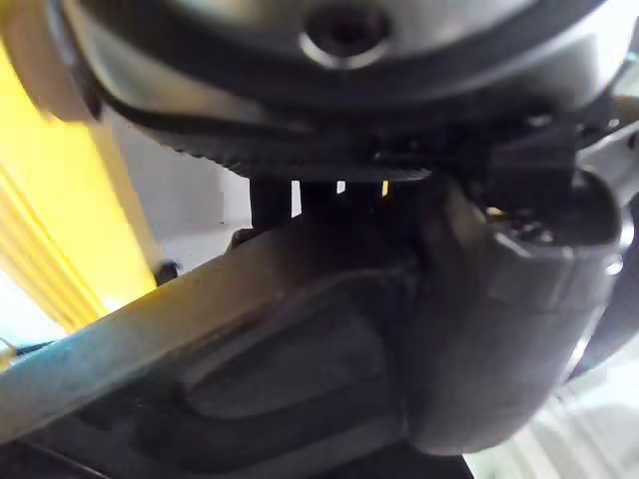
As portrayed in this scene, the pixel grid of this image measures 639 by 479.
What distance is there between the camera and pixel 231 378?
0.083 meters

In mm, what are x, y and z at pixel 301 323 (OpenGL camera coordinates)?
(-8, -18, -78)

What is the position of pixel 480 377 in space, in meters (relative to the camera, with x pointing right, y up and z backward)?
(0.037, -0.030, -0.075)

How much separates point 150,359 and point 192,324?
0.014 m

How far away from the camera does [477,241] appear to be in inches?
2.36

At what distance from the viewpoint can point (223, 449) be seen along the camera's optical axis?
0.099m

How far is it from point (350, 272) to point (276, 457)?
7.5 cm

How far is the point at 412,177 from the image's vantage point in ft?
0.224

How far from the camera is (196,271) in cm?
9.1

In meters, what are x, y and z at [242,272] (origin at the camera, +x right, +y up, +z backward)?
(-0.026, -0.005, -0.085)

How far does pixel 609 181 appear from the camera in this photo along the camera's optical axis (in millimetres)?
81

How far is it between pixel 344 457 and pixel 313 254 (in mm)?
76

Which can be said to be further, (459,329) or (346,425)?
(346,425)

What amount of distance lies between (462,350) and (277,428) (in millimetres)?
64

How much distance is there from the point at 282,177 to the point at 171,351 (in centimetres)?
5.3

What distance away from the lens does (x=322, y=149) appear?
60 millimetres

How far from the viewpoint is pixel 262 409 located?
0.091 metres

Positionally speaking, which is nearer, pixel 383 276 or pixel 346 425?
pixel 383 276

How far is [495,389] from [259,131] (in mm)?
83

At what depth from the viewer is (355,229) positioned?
0.278 feet

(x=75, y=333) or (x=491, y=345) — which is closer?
(x=491, y=345)
